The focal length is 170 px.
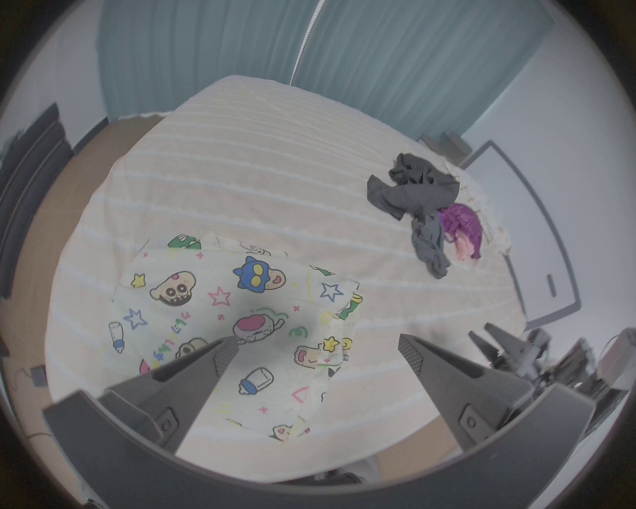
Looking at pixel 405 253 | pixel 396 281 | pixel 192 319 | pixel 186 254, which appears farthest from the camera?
pixel 405 253

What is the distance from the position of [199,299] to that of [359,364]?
0.243m

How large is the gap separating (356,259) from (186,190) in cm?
34.6

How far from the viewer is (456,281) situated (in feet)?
1.411

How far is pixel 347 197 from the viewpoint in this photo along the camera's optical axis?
40.1 cm

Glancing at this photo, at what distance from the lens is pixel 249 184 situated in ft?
1.029

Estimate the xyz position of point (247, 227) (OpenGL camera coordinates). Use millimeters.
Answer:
(-116, 45, -273)

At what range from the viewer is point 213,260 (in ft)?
0.615

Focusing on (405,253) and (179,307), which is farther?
(405,253)

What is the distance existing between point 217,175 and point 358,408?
48.0cm

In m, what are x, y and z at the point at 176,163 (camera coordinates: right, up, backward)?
(-0.298, 0.193, -0.275)

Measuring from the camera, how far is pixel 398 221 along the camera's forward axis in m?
0.436

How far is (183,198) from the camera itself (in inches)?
9.88

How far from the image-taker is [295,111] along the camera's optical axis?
55.3 cm

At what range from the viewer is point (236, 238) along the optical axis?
0.844 ft

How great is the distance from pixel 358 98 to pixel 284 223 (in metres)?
1.392

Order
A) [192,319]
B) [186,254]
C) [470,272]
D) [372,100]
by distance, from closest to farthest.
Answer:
[192,319] < [186,254] < [470,272] < [372,100]

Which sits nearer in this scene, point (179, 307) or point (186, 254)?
point (179, 307)

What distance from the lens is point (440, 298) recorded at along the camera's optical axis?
1.215 ft

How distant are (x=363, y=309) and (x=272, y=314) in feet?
0.540

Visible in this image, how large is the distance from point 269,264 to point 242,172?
0.236m

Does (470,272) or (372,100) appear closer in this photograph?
(470,272)

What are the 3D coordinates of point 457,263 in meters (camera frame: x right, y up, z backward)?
(0.472, -0.032, -0.476)
